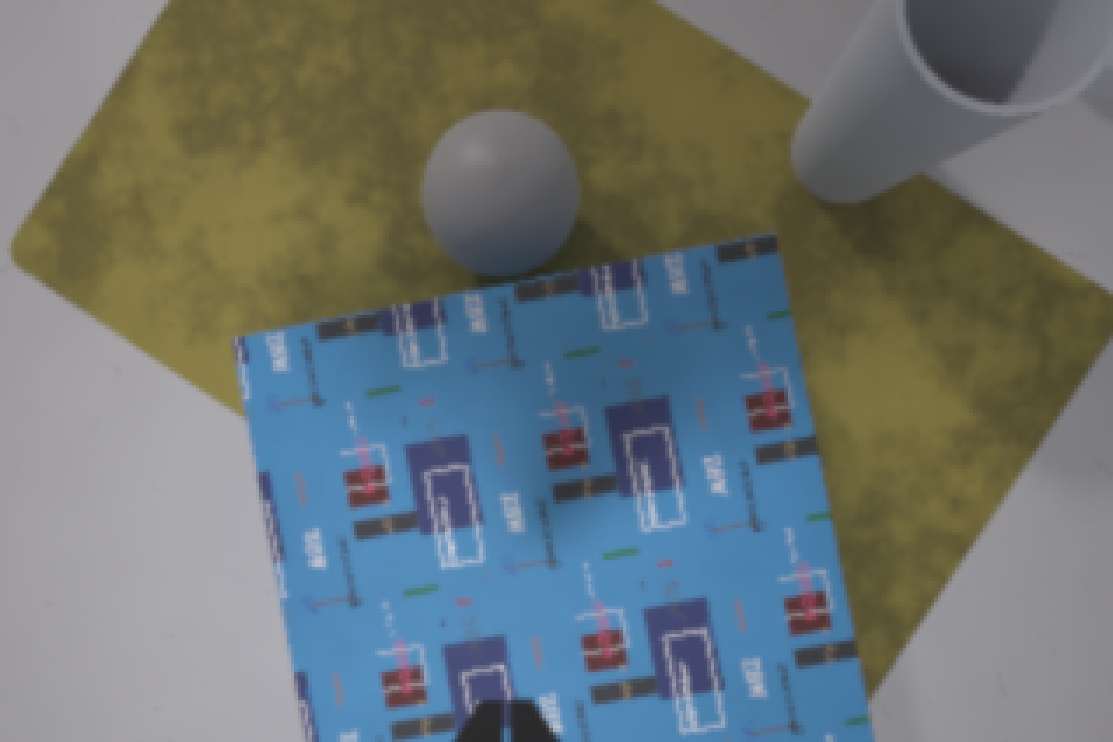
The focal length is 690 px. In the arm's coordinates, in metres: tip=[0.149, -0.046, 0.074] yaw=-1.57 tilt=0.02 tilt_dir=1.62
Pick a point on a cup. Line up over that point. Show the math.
Cup: pixel (978, 26)
Going straight down, the gripper lands at: (510, 619)
Offset right in the image: about 0.178 m
Offset up in the image: about 0.222 m
Image right, in the arm's axes = (cos(yaw), sin(yaw)) = (cos(-1.57), sin(-1.57)) = (0.001, -1.000)
Image up, in the arm's axes = (-sin(yaw), cos(yaw)) = (1.000, 0.001)
Move = offset right * image right + offset up * image up = 0.178 * (0.001, -1.000) + 0.222 * (1.000, 0.001) = (0.222, -0.178) m
Target = tip + move = (0.149, -0.046) + (0.222, -0.178) = (0.371, -0.224) m
Length of the move = sqrt(0.222^2 + (-0.178)^2) = 0.285 m
Lined up before moving (within 0.02 m)? 0.285 >= 0.02, so no
